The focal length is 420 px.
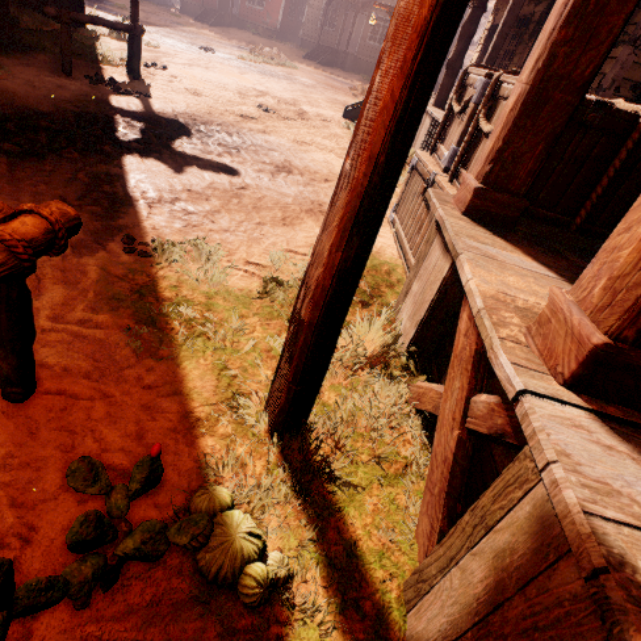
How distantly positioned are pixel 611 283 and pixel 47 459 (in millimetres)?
2149

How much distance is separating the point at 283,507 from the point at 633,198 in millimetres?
3259

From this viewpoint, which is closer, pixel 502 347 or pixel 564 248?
pixel 502 347

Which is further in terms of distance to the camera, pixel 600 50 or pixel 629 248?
pixel 600 50

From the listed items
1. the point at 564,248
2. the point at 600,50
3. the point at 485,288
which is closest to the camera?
the point at 485,288

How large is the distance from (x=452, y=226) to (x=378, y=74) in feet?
4.27

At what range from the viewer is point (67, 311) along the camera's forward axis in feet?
7.86

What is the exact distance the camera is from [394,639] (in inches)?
61.3

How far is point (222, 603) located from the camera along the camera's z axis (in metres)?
1.46

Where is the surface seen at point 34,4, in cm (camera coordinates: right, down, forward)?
(-697, -769, 988)

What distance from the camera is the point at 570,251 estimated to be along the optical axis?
2.73 metres

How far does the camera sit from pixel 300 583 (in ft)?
5.22

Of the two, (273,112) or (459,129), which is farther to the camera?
(273,112)

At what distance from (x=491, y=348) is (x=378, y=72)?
0.97 meters

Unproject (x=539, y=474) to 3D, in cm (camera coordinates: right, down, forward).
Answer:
(58, 41, 115)

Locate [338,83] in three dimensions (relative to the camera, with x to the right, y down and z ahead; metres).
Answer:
(0.76, -10.94, 19.50)

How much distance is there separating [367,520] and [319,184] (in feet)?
16.0

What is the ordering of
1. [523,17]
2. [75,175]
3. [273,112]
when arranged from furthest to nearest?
[523,17] > [273,112] > [75,175]

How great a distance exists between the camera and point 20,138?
419 cm

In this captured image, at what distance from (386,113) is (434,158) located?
12.3 feet

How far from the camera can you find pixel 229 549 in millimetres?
1455

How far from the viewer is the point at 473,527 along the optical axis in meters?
1.37

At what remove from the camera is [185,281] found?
2.97m
